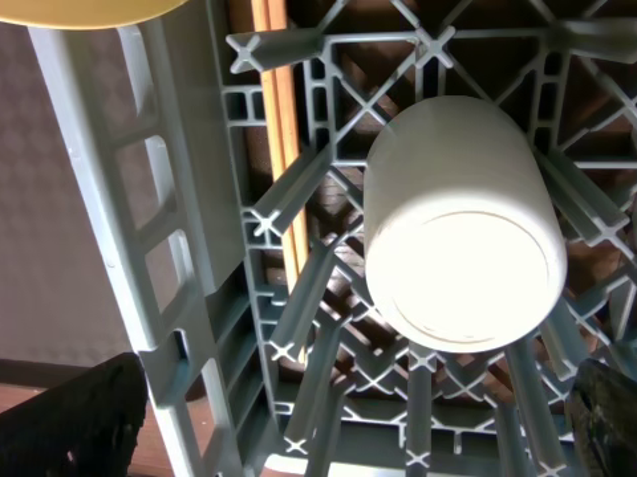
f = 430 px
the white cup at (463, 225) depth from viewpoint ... 11.5 cm.
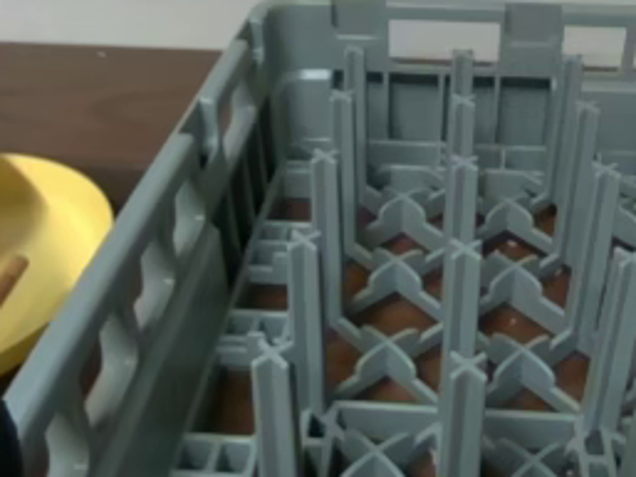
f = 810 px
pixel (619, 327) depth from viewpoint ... 27.3 cm.
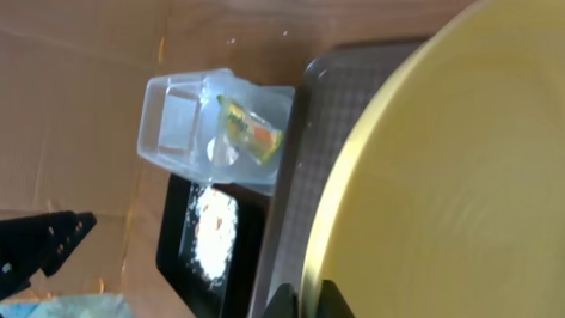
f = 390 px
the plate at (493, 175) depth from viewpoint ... 12.9 cm.
